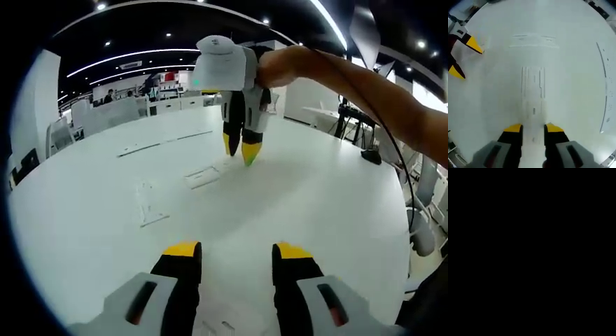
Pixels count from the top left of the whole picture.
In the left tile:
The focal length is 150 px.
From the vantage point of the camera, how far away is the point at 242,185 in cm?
21.6

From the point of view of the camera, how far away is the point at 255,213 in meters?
0.171

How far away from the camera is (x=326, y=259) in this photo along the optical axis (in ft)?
0.366

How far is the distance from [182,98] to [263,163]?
2363 millimetres

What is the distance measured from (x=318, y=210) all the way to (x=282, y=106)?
461.2cm

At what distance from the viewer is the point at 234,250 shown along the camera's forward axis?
0.129 m

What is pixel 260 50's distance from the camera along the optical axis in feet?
0.535

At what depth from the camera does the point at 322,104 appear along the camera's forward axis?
8.934 feet

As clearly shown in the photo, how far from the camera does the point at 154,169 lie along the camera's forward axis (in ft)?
0.812

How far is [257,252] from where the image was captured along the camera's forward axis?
127mm

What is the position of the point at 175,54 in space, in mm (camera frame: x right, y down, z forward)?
(-2276, -4599, 4002)

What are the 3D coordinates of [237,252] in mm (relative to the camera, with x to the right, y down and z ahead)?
(3, 75, 127)

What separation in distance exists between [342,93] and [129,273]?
0.332 m

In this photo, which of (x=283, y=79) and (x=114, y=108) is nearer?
(x=283, y=79)

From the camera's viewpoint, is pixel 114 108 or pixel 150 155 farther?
pixel 114 108

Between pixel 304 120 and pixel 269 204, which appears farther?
pixel 304 120

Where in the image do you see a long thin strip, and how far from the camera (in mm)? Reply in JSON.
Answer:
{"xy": [155, 145], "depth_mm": 346}

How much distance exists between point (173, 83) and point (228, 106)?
610.3 centimetres
